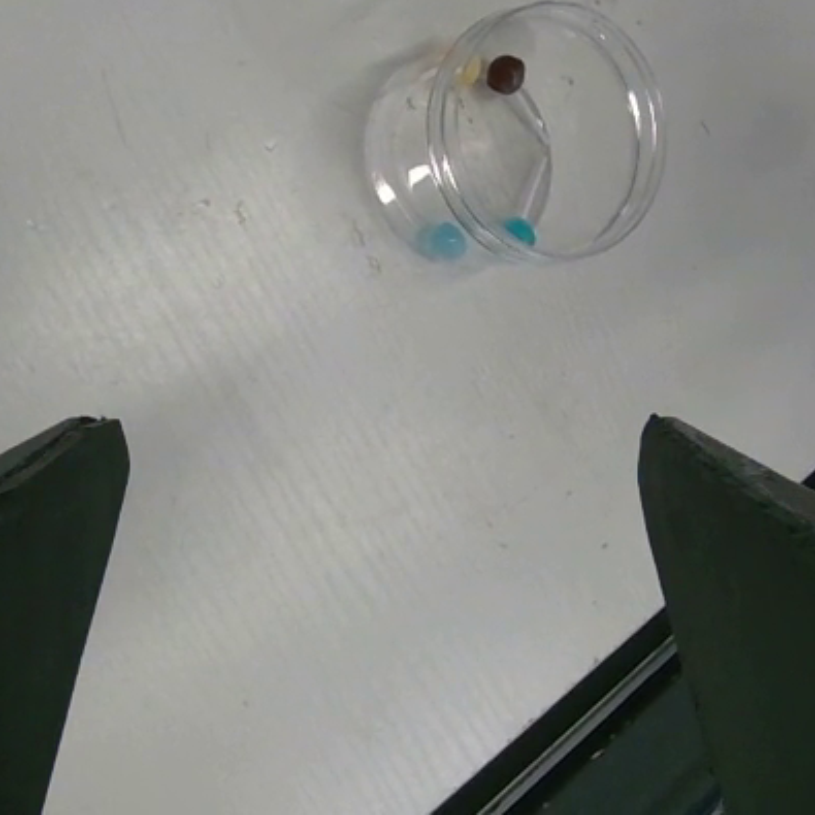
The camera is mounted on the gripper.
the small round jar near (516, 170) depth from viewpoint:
0.345 m
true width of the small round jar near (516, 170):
0.095 m
